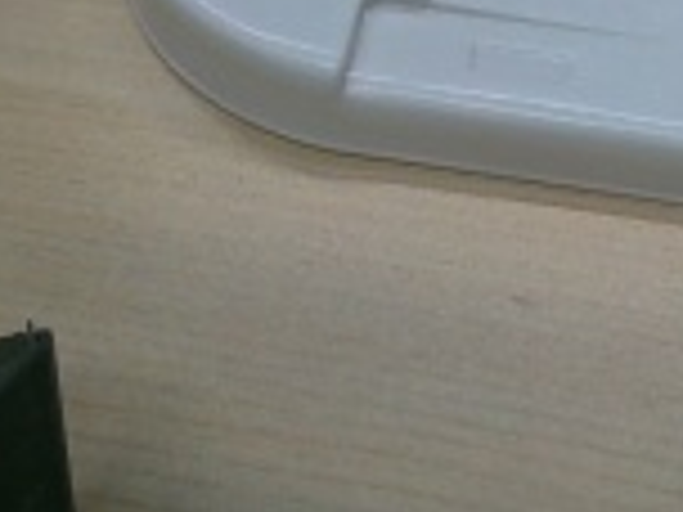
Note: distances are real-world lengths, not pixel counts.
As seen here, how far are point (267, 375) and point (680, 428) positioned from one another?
0.04 meters

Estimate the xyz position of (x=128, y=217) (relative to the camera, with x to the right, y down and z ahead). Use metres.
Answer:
(-0.025, -0.004, 0.120)

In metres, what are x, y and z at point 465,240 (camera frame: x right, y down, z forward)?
(0.015, -0.002, 0.114)

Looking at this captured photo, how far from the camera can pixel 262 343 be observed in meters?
0.11

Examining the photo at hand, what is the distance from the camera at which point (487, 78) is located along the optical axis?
0.11 m

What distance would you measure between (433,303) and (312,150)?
1.03 inches

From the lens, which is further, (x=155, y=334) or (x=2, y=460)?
(x=155, y=334)

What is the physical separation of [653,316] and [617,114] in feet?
0.08

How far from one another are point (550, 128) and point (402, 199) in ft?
0.07

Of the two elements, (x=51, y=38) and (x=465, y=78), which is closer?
(x=465, y=78)

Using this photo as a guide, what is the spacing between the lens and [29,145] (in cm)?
12.6

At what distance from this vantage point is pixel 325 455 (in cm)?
10.2

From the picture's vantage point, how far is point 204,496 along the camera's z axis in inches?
3.97

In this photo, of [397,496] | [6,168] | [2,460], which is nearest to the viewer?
[2,460]

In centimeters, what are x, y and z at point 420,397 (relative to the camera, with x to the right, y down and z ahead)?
(0.9, 1.5, 10.4)

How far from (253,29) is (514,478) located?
5.9 cm

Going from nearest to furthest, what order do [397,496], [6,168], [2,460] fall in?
[2,460] → [397,496] → [6,168]

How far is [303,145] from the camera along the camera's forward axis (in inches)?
4.84

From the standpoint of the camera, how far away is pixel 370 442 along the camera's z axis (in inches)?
4.03

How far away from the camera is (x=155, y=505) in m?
0.10

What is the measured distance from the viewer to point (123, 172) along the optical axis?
12.3cm
